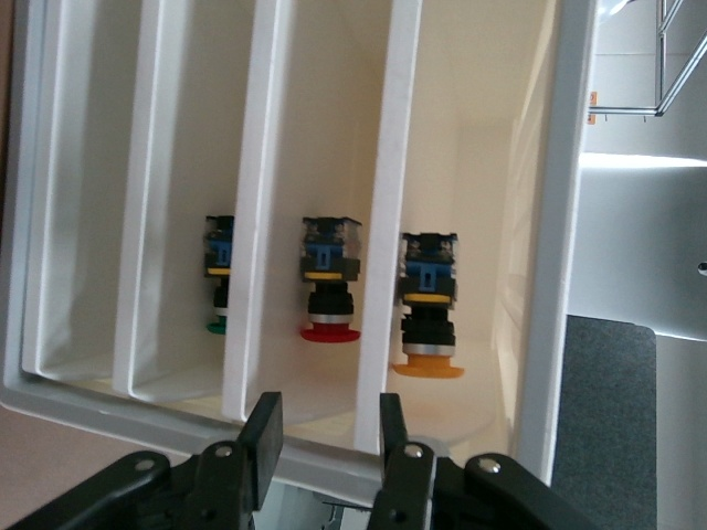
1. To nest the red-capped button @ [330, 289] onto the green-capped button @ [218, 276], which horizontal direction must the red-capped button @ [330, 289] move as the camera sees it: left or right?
Left
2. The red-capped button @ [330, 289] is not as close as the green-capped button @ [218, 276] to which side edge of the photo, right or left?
Left
